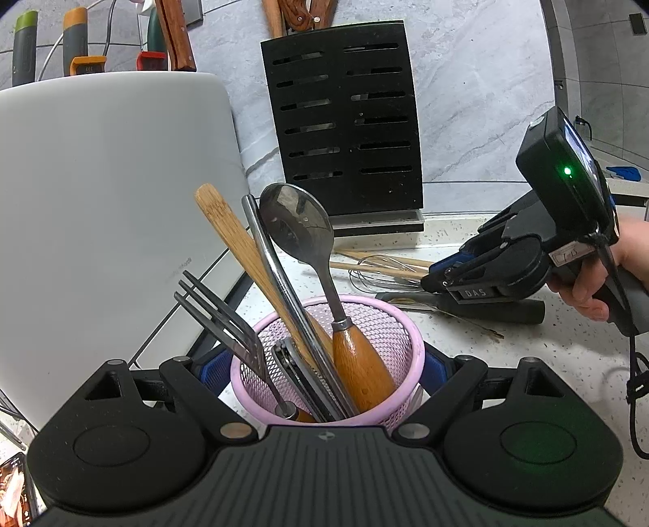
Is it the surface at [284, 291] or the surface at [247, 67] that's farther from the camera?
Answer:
surface at [247, 67]
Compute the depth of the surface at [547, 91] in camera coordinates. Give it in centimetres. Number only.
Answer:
26.7
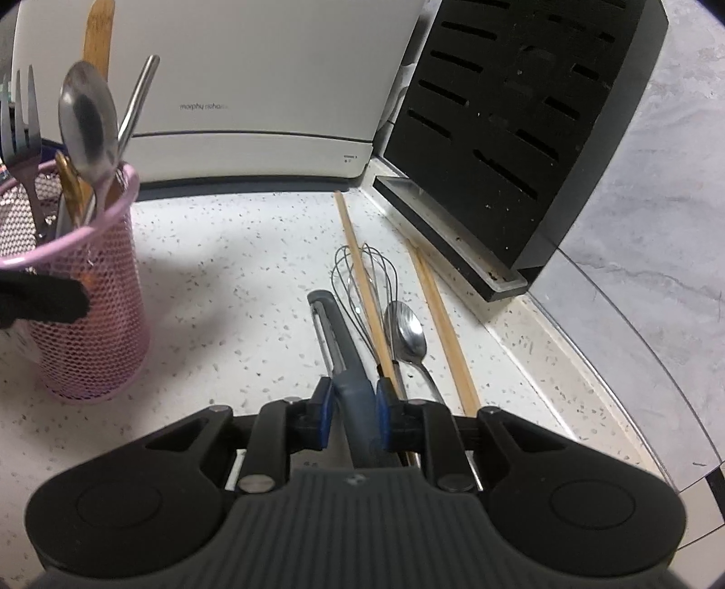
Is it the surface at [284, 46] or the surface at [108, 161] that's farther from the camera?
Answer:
surface at [284, 46]
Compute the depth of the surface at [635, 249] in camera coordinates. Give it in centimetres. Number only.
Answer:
16.7
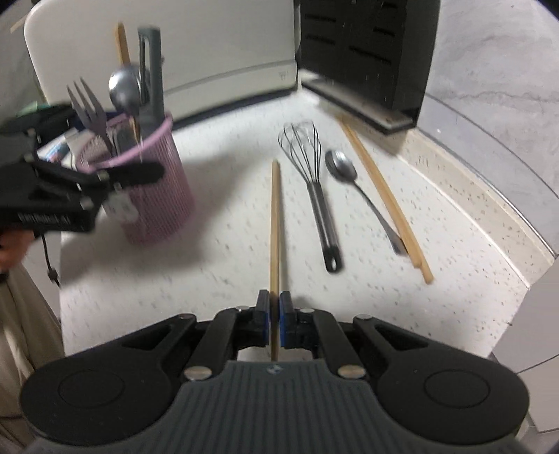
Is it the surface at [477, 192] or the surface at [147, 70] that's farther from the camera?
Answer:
surface at [477, 192]
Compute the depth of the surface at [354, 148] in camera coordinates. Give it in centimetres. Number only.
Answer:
29.7
